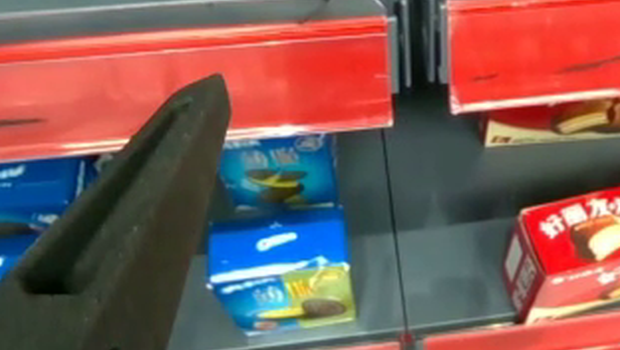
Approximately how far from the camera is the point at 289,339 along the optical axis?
0.535 metres

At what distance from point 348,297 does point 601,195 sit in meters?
0.199

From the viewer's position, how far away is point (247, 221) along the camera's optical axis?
0.458m

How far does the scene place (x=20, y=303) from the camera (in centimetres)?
8.2

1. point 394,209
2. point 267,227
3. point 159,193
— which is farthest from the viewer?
point 394,209

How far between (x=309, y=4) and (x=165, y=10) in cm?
4.3

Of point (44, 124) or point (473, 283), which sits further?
point (473, 283)

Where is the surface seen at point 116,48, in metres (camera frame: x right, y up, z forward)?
(-0.056, 0.038, 0.204)

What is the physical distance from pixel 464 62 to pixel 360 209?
0.385m

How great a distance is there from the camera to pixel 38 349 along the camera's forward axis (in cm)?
7.6

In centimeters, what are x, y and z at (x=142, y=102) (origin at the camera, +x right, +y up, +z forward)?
(-5.1, 2.3, 21.4)

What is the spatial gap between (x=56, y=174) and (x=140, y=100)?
1.028ft

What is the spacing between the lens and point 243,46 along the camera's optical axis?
201 millimetres

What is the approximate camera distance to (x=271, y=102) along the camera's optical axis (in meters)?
0.213

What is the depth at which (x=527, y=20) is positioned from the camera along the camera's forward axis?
19.0 cm

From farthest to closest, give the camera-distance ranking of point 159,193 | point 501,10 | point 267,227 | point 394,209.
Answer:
point 394,209, point 267,227, point 501,10, point 159,193

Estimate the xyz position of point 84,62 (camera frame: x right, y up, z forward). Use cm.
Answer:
(-6.5, 3.4, 20.7)

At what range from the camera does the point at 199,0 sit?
0.203 metres

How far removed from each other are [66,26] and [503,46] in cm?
13.3

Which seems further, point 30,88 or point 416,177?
point 416,177

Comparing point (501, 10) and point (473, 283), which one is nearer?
point (501, 10)

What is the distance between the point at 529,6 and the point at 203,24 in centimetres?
10.1

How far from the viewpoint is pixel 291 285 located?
458 millimetres
